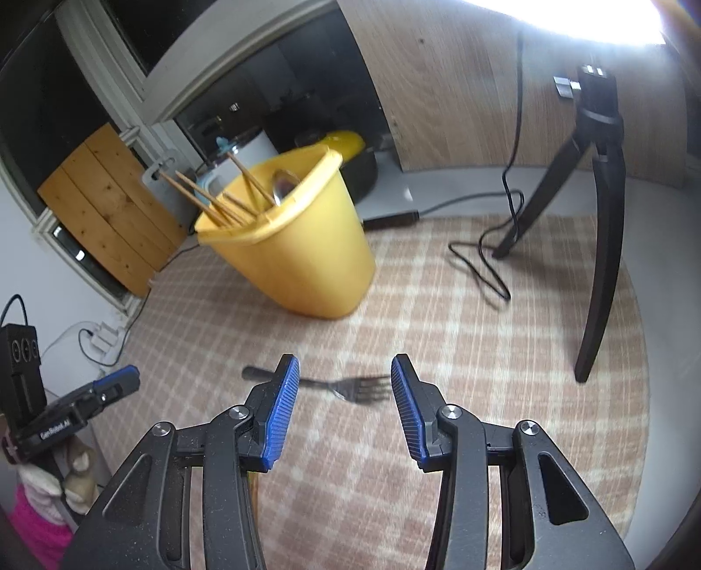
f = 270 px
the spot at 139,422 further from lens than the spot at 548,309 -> Yes.
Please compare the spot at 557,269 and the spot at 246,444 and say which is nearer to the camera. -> In the depth comparison of the spot at 557,269 and the spot at 246,444, the closer one is the spot at 246,444.
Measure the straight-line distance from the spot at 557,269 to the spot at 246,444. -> The segment joining the spot at 557,269 and the spot at 246,444 has a length of 27.7 cm.
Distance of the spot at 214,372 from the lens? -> The z-distance from the camera to the spot at 214,372 is 30.0 cm.
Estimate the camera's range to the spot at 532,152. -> The distance between the camera and the spot at 532,152 comes out to 28.3 cm.
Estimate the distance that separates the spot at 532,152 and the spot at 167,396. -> The spot at 167,396 lies at a distance from the spot at 532,152 of about 63.9 cm.
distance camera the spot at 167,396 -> Along the camera's viewing axis, the spot at 167,396 is 31.0 cm out.
